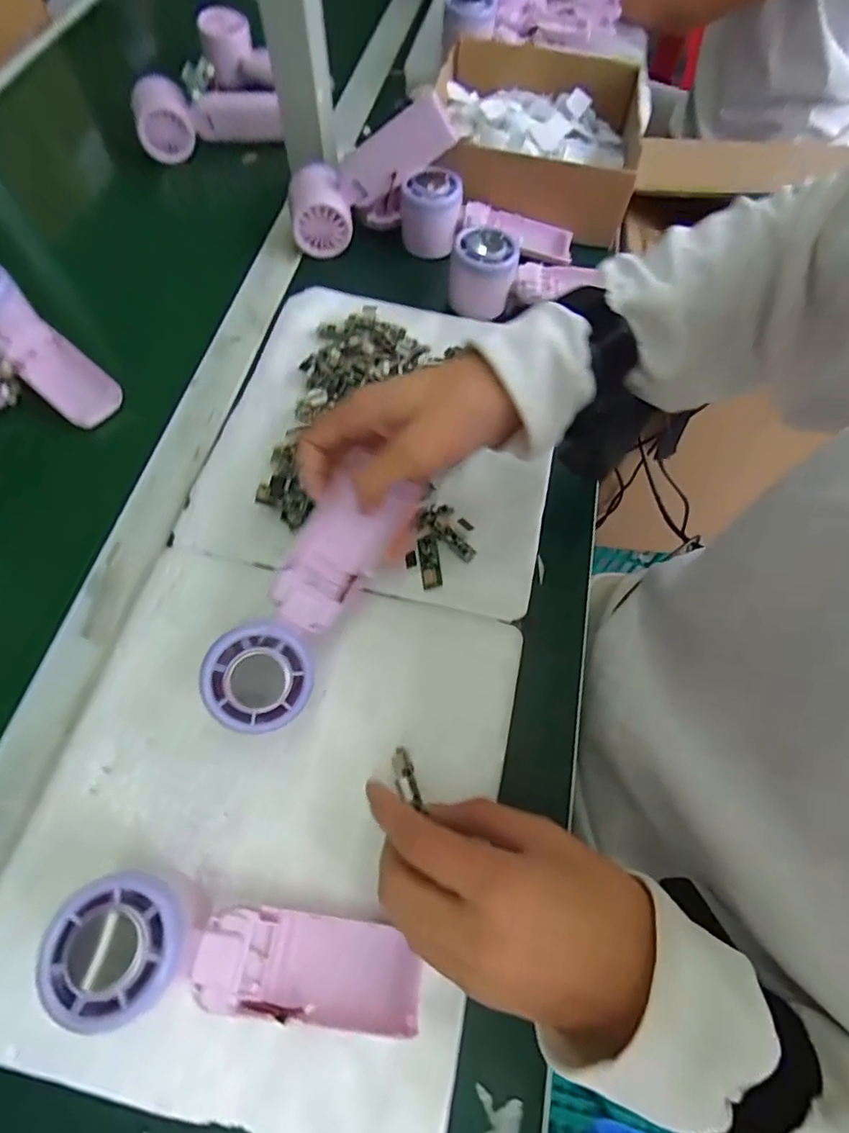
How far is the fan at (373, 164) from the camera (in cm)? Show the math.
Edges: (294, 241), (439, 99)
True size: about 17.9 cm
Size in pixels = sqrt((439 - 294)^2 + (241 - 99)^2) = 203 px
Focal length: about 540 px
Depth = focal length * true size / size in pixels = 540 * 17.9 / 203 = 47.6 cm
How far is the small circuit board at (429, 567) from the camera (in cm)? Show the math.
Edges: (425, 536), (434, 589)
True size: about 3.6 cm
Size in pixels = sqrt((434 - 425)^2 + (589 - 536)^2) = 54 px
Depth = focal length * true size / size in pixels = 540 * 3.6 / 54 = 36.0 cm
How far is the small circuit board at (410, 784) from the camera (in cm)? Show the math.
Edges: (399, 746), (419, 813)
True size: about 3.8 cm
Size in pixels = sqrt((419 - 399)^2 + (813 - 746)^2) = 70 px
Depth = focal length * true size / size in pixels = 540 * 3.8 / 70 = 29.3 cm
